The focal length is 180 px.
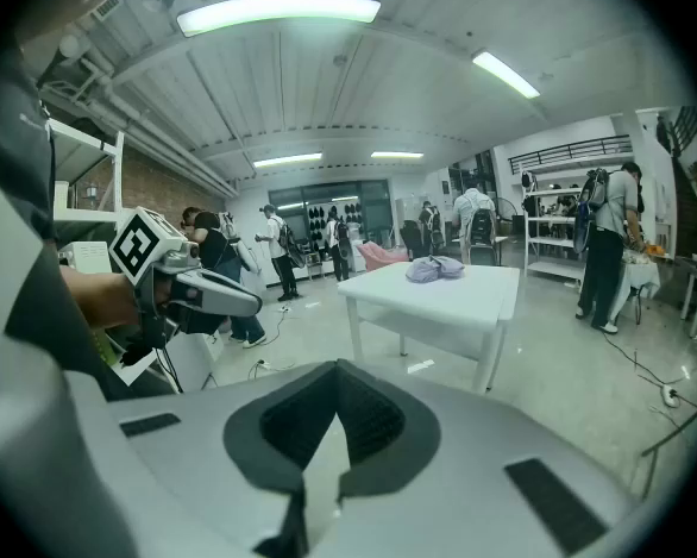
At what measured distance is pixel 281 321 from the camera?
7.832ft

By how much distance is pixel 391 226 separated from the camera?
539.1 centimetres

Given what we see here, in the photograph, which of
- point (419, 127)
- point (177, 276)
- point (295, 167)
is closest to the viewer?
point (177, 276)

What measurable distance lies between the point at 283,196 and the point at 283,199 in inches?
2.62

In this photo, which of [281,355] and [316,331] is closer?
[281,355]

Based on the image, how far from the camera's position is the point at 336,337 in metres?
1.889

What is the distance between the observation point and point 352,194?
4.918 meters

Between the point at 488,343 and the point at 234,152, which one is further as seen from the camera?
the point at 234,152

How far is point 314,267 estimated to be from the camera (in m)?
4.621

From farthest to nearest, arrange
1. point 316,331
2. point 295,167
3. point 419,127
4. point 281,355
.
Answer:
1. point 295,167
2. point 419,127
3. point 316,331
4. point 281,355

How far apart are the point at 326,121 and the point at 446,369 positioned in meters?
3.439

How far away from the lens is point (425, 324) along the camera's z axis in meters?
0.769

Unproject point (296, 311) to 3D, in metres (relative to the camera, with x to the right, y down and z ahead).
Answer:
(-0.802, 0.504, 2.692)

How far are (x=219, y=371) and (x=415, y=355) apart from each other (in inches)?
71.53

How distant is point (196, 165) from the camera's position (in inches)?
72.69

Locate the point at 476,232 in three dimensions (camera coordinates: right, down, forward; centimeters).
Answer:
(139.5, -49.4, 170.3)

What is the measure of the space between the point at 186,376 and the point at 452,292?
1.846 metres

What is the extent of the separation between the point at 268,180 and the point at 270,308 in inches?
131.65

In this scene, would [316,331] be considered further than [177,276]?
Yes

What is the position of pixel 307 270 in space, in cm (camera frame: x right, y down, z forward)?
(-107.7, -21.8, 460.8)

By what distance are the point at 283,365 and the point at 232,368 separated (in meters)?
0.536

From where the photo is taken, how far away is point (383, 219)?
5266mm

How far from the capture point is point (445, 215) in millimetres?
5380
